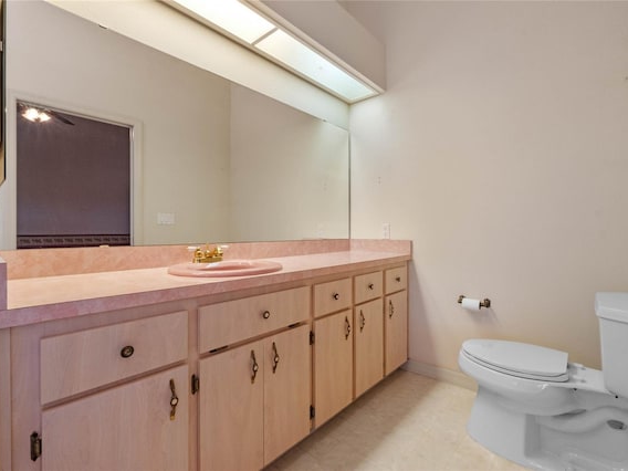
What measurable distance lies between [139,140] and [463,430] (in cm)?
212

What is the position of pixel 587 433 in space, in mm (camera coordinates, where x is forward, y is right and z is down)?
(1276, 1197, 867)

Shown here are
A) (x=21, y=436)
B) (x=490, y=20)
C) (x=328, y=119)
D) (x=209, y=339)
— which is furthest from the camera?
(x=328, y=119)

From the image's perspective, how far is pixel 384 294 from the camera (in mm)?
1913

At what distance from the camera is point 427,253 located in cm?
211

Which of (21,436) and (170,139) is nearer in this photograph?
(21,436)

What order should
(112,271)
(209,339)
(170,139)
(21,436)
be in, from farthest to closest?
(170,139), (112,271), (209,339), (21,436)

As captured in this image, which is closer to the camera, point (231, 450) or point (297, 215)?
point (231, 450)

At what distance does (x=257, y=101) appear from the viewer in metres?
1.95

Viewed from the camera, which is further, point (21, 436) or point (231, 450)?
point (231, 450)

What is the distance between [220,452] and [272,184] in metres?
1.47

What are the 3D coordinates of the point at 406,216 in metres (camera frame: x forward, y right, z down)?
(2.20, 0.68, -0.14)

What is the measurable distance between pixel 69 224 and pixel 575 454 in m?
2.32

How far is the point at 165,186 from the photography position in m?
1.52

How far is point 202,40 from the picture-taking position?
1.68m

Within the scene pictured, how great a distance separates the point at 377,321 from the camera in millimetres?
1848

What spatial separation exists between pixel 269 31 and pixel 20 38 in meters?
1.11

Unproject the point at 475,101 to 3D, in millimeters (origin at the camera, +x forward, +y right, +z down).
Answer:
(1885, 1028, -849)

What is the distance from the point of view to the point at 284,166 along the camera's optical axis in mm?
2162

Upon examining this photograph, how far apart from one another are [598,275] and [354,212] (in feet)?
5.11

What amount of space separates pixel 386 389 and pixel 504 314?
88 cm

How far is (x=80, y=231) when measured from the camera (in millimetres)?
1253

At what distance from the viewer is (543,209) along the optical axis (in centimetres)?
165
